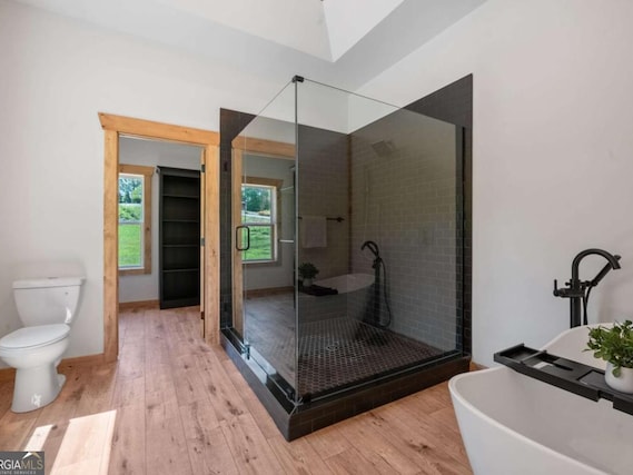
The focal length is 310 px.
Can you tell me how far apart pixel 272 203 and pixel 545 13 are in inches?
89.6

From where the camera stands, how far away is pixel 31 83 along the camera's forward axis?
2425 mm

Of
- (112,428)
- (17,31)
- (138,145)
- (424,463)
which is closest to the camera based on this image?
(424,463)

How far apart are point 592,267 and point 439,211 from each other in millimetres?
1106

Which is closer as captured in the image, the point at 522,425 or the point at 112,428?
the point at 522,425

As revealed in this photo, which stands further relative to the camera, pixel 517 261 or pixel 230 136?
pixel 230 136

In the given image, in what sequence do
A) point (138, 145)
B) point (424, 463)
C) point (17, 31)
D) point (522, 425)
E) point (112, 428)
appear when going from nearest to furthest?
point (522, 425), point (424, 463), point (112, 428), point (17, 31), point (138, 145)

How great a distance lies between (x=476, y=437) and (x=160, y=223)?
4.58 m

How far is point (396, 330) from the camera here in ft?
9.46

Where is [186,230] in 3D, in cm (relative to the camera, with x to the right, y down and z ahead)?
(-195, -10, 478)

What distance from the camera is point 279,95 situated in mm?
2641

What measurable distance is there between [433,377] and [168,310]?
3.61m

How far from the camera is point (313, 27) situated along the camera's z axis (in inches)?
110

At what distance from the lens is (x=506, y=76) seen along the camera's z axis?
210 cm

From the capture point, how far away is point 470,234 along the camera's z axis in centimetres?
238

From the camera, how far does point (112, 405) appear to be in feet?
6.59

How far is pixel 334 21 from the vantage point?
9.07 ft

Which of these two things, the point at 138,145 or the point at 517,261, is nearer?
the point at 517,261

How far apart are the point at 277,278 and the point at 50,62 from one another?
7.91ft

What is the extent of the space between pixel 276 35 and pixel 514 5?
1795 millimetres

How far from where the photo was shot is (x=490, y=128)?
7.24ft

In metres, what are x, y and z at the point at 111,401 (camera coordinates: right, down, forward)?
(-1.31, 1.05, 2.06)

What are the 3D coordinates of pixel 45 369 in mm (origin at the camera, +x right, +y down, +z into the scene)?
(-1720, 842, 2054)
